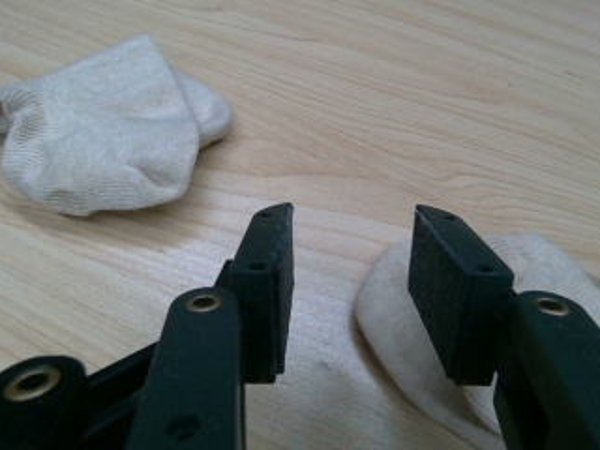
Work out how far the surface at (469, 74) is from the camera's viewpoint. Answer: In camera coordinates, the surface at (469, 74) has a depth of 24.4 centimetres.
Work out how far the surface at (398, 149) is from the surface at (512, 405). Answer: The distance from the surface at (398, 149) to the surface at (512, 405) is 14.7 centimetres.
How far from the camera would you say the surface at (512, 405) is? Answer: In camera coordinates, the surface at (512, 405) has a depth of 6.6 centimetres.
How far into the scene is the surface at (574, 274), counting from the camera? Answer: Measured from the camera, the surface at (574, 274) is 13.2 centimetres away.
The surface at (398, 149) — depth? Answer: From the viewpoint of this photo, the surface at (398, 149) is 19.7 centimetres away.
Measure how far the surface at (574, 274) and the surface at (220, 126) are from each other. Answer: The direct distance between the surface at (574, 274) and the surface at (220, 126) works out to 14.8 centimetres.
